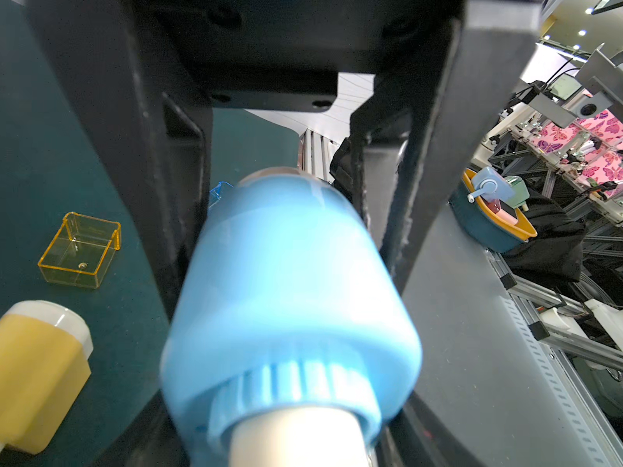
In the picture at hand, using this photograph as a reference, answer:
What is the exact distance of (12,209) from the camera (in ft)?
0.776

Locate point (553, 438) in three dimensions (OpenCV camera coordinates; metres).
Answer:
(0.344, 0.275, 0.417)

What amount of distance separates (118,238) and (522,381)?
0.621 metres

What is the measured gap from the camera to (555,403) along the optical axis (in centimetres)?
47.0

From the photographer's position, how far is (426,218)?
0.072 metres

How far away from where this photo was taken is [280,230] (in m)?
0.060

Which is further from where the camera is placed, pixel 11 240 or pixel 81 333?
pixel 11 240

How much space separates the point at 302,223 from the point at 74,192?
35.1 centimetres

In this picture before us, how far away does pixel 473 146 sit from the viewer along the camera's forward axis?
0.212ft

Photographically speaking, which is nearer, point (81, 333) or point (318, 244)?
point (318, 244)

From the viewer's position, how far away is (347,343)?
0.174ft

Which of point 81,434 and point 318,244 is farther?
point 81,434

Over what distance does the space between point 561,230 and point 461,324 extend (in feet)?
2.536

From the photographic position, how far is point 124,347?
0.719ft

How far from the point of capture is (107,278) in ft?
0.800

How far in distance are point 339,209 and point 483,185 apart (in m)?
0.761

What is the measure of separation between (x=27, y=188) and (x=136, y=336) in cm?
20.1

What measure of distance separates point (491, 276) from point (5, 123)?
0.896 meters

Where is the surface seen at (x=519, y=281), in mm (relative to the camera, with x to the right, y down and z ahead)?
(471, 102, 647)

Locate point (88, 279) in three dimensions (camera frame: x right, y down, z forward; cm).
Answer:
(-21.0, 4.0, 22.9)

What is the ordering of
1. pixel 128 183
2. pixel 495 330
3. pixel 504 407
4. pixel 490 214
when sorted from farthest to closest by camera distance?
pixel 490 214 → pixel 495 330 → pixel 504 407 → pixel 128 183

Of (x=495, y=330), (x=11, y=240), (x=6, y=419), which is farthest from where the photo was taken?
(x=495, y=330)

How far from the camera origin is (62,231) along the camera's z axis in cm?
24.1
